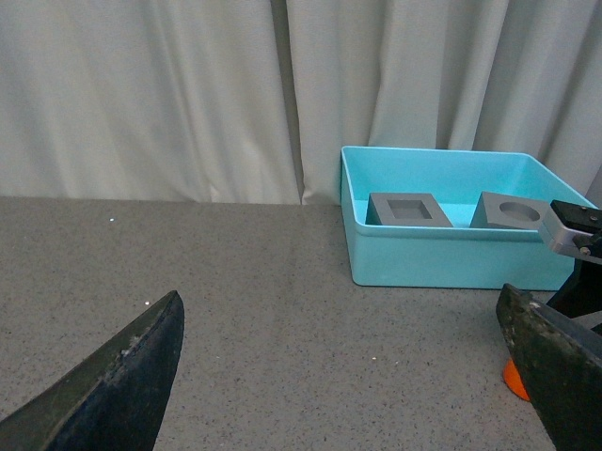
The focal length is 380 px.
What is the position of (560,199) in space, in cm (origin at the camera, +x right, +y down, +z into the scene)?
(37.4, -4.5, 53.5)

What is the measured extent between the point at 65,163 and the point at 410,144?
0.58 metres

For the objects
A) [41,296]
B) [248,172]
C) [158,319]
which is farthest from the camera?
[248,172]

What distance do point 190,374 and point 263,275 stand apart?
0.17m

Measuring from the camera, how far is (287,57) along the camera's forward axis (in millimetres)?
539

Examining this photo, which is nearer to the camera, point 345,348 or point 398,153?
point 345,348

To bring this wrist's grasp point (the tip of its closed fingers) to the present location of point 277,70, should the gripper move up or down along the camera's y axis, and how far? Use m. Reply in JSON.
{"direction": "up", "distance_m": 0.248}

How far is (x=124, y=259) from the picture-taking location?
522 millimetres

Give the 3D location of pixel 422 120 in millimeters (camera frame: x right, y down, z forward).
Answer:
(193, -174, 589)

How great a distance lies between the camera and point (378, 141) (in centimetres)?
61.6

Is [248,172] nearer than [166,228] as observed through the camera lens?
No

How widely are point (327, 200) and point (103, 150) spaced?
379mm

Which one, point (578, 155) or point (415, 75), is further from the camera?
point (578, 155)

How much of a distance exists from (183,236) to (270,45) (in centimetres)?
30.3

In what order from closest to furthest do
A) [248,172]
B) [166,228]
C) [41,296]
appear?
[41,296] → [166,228] → [248,172]

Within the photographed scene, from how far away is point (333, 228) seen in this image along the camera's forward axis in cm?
60.2

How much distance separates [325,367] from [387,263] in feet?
0.48

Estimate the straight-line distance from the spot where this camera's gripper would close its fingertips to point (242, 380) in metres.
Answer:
0.30

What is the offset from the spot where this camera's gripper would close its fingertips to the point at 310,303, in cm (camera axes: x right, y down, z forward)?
(0.2, 7.1, 35.8)

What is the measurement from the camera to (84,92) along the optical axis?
0.56 metres

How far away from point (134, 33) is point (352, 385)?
1.721 ft

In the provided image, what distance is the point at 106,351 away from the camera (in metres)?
0.07

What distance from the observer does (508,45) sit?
54.8 cm

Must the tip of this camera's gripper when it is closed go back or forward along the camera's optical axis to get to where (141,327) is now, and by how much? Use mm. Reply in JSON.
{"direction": "back", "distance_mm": 21}

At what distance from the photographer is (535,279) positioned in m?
0.47

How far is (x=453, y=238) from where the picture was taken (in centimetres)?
43.0

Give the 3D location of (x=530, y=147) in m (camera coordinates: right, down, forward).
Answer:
(0.394, -0.144, 0.636)
